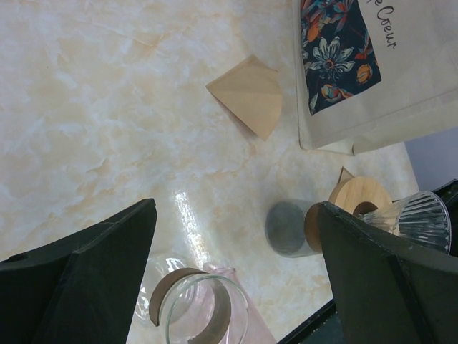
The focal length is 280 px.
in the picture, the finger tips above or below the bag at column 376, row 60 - below
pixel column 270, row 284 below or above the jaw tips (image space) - below
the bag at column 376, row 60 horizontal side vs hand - right
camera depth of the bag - 36.9 centimeters
